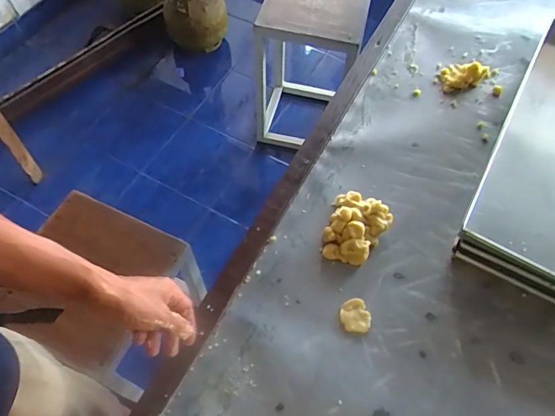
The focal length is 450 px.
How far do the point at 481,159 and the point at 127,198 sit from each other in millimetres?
1188

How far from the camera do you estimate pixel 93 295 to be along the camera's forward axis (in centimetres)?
43.6

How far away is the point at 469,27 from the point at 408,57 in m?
0.157

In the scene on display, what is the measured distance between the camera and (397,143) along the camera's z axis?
781 millimetres

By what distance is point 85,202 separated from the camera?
3.116 ft

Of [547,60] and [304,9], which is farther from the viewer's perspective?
[304,9]

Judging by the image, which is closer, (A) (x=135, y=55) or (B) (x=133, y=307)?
(B) (x=133, y=307)

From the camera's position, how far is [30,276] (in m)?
0.407

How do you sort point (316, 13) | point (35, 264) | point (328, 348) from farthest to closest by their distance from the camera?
point (316, 13), point (328, 348), point (35, 264)

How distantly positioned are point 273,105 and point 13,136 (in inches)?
35.80

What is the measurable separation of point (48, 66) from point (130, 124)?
1.362ft

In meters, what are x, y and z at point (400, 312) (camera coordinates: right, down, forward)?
(0.175, 0.149, 0.637)

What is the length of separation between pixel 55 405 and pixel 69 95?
55.69 inches

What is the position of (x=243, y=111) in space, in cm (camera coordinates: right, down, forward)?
(-14.4, -40.6, 187.9)

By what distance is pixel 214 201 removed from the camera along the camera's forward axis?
152.8 cm

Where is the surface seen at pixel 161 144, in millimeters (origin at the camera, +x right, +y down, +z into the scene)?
(-428, -237, 1652)

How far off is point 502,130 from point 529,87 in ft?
0.382

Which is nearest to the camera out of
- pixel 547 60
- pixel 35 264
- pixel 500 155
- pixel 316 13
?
pixel 35 264

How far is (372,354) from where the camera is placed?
0.605m

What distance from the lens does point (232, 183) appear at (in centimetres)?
158.3

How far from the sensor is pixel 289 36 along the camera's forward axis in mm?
1231

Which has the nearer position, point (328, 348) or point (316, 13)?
point (328, 348)

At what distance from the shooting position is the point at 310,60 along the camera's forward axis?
1.771 metres
